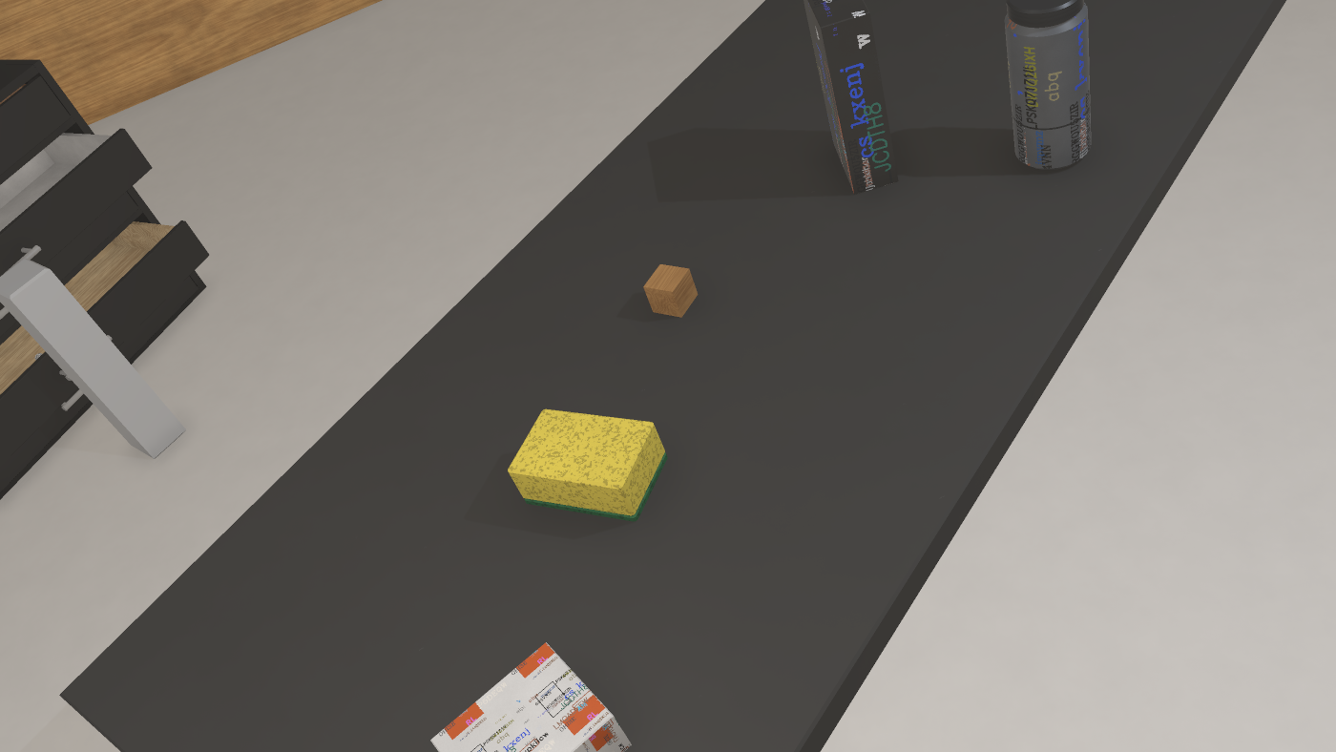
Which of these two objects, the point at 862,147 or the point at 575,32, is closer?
the point at 862,147

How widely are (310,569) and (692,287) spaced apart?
1.244 ft

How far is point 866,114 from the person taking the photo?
95.5cm

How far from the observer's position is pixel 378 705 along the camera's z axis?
2.515 feet

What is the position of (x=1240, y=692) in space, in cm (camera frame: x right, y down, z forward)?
(61.5, 34.0, 122.8)

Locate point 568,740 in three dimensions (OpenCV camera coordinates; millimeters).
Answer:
(-58, 212, 665)

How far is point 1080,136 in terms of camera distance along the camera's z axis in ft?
3.070

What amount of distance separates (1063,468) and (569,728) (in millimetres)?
1005

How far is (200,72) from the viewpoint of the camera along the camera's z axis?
3.183m

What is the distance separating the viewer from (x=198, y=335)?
89.68 inches

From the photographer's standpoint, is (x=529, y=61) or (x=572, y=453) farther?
(x=529, y=61)

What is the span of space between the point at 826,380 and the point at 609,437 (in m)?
0.171

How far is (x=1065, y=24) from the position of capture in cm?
86.6

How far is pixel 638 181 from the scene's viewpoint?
3.668 feet

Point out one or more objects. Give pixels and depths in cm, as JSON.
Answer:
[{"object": "sponge", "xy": [589, 464], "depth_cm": 81.2}]

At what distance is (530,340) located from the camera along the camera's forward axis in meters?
0.993

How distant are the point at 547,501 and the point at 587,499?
4.0 centimetres

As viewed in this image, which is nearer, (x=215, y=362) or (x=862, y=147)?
(x=862, y=147)
